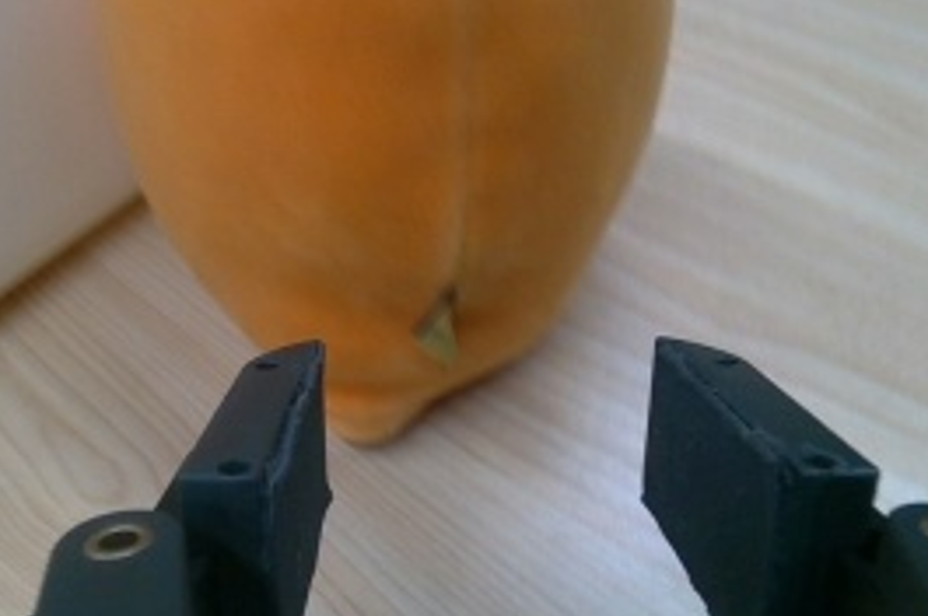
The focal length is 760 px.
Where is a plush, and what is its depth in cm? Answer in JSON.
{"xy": [390, 75], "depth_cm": 11.1}
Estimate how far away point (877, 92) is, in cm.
25.0
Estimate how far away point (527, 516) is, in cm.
17.0
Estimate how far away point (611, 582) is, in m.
0.161
